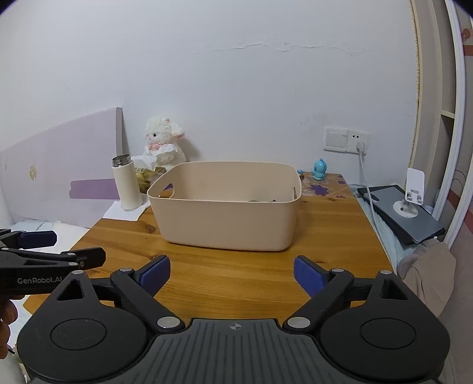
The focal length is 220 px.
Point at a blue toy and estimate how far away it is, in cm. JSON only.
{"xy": [320, 169], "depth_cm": 69.9}
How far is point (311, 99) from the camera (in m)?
0.660
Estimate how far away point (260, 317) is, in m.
0.301
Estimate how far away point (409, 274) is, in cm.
42.5
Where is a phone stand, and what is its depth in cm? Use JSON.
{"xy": [408, 210], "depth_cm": 57.4}
